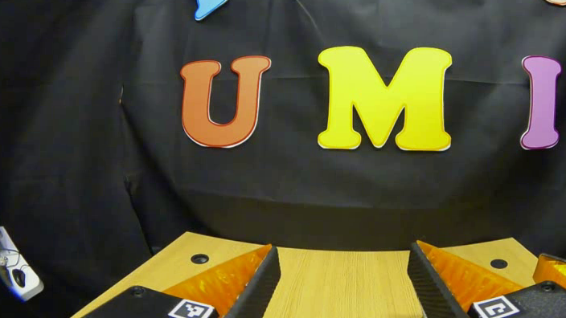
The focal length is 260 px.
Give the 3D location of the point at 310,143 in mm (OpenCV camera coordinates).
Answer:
(63, -40, 582)

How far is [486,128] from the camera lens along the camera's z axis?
481mm

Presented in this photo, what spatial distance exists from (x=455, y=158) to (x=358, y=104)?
0.278 meters

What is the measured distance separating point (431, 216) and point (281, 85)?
0.509 metres

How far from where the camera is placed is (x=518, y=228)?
46.0cm

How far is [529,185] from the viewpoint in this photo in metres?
0.452

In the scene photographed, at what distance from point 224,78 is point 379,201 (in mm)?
516

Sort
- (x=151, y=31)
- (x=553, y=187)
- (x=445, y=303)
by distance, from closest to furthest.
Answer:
1. (x=445, y=303)
2. (x=553, y=187)
3. (x=151, y=31)

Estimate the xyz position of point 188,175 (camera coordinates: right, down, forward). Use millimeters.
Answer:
(-254, 51, 653)

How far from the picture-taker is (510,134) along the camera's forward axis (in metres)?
0.461

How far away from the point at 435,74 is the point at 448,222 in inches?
16.54

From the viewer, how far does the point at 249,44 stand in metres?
0.613

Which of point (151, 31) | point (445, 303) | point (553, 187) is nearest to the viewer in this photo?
point (445, 303)

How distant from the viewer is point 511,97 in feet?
1.475

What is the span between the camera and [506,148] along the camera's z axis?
0.467m

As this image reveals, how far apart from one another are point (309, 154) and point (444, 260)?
0.493 meters

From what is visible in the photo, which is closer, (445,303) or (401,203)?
(445,303)

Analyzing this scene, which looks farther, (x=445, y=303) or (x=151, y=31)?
(x=151, y=31)

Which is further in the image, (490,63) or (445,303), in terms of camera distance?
(490,63)

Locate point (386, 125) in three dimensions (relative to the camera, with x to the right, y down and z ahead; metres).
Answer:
(0.229, -0.085, 0.536)

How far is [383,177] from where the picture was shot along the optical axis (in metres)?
0.546

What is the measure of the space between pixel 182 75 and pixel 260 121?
0.292 meters

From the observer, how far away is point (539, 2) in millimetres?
335
